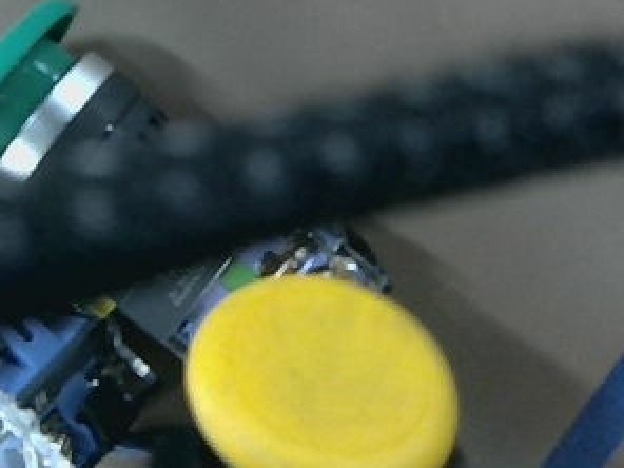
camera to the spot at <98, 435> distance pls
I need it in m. 0.165 m from the camera.
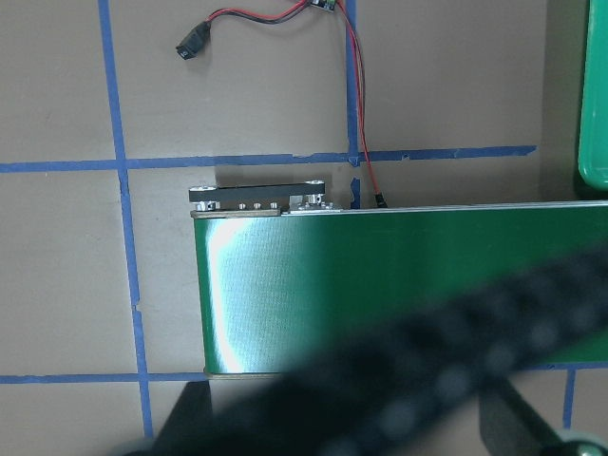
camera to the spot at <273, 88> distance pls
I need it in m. 0.441 m from the camera.
